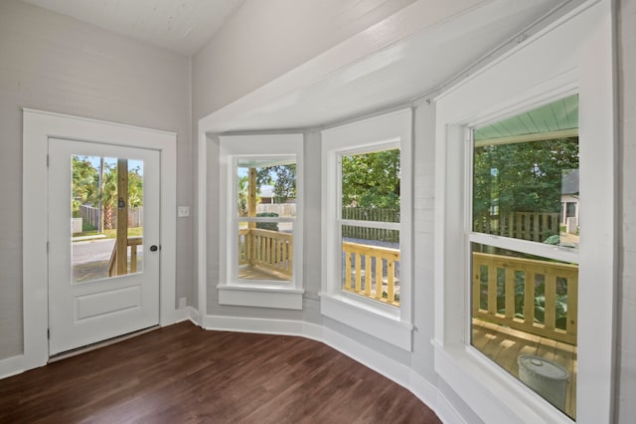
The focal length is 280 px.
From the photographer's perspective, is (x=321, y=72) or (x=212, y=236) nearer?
(x=321, y=72)

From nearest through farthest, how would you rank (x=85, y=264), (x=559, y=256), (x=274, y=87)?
(x=559, y=256) → (x=274, y=87) → (x=85, y=264)

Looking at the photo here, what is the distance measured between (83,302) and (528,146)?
3.67 m

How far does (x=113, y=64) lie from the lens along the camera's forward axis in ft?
8.88

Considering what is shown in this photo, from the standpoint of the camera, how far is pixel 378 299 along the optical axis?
2490 millimetres

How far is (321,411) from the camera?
6.05ft

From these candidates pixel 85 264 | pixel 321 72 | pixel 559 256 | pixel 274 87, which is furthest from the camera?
pixel 85 264

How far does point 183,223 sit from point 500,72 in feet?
10.5

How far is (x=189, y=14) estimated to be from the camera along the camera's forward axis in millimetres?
2516

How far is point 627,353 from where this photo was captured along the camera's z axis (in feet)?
2.91

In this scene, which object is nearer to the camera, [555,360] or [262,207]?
[555,360]

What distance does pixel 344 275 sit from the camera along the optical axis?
2752mm

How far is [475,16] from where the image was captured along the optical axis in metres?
1.08

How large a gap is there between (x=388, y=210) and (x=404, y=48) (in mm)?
1304

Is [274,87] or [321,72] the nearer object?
[321,72]

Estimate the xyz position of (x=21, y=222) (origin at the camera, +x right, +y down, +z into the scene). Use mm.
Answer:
(-2436, 86, 2275)

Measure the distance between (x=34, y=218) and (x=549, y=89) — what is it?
3.57 metres

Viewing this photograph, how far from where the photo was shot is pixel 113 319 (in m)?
2.79

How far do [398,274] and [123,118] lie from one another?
9.94ft

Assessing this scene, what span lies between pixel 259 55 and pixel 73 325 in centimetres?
294

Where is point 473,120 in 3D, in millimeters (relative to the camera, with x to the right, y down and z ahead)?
(920, -538, 1640)

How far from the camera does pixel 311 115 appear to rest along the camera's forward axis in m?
2.41

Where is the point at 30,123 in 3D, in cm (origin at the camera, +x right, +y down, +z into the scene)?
(-237, -72, 228)
